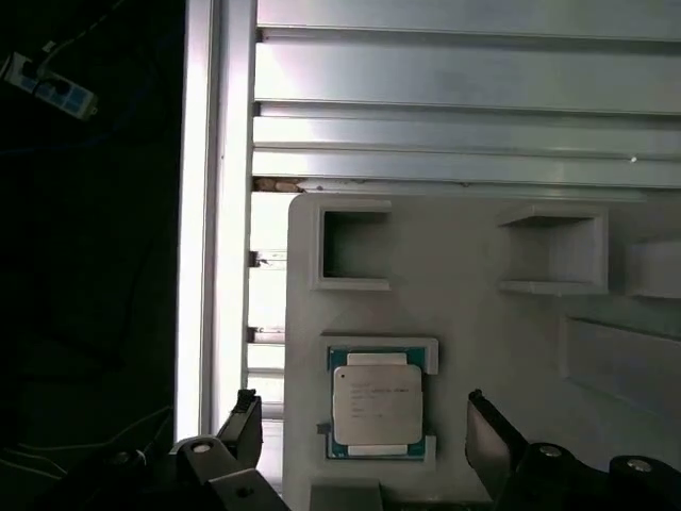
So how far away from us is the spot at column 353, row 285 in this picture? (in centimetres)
approximately 17.7 cm

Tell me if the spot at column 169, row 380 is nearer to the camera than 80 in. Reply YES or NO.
YES

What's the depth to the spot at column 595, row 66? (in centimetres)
approximately 22.3 cm

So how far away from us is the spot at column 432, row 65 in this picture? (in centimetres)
approximately 22.4 cm

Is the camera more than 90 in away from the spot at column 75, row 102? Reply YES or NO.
NO

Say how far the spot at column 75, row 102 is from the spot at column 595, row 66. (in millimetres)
approximately 1160 mm

